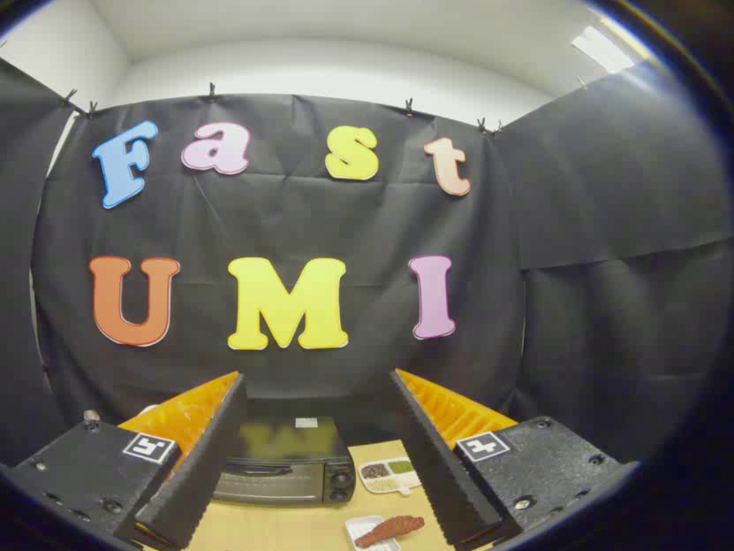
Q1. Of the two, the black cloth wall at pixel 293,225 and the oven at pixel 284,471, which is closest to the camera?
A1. It's the oven.

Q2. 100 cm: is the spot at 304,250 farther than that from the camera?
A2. No

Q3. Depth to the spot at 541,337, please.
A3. About 92.0 cm from the camera.

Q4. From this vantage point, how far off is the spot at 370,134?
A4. I'd estimate 96.0 cm.

